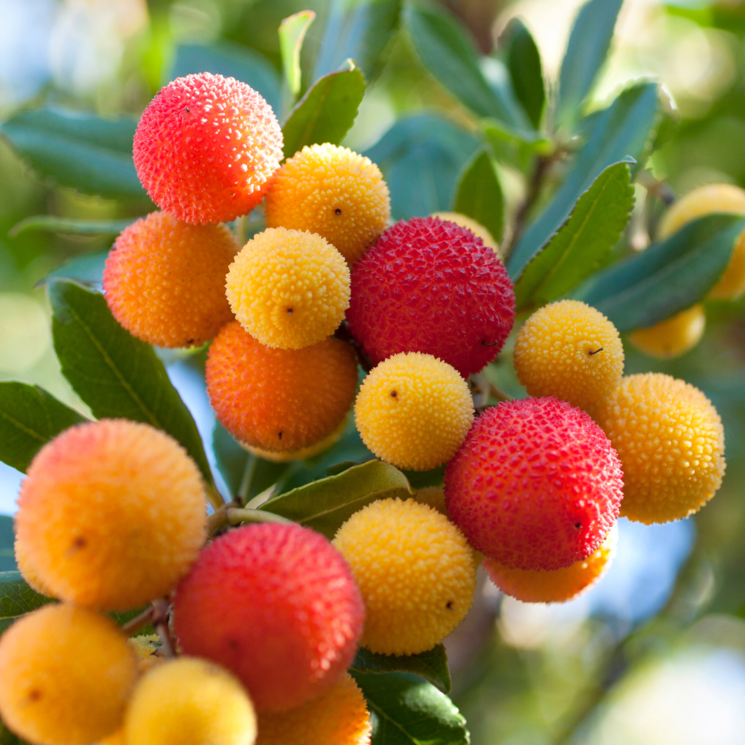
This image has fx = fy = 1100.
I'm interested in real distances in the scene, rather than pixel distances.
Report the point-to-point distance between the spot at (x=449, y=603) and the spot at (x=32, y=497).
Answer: It's about 52 millimeters.
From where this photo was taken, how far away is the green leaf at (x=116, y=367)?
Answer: About 171 millimeters from the camera.
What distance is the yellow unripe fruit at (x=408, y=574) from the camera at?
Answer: Roughly 135 millimeters.
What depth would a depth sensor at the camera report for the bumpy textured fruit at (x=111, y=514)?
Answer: That's 121 millimeters.
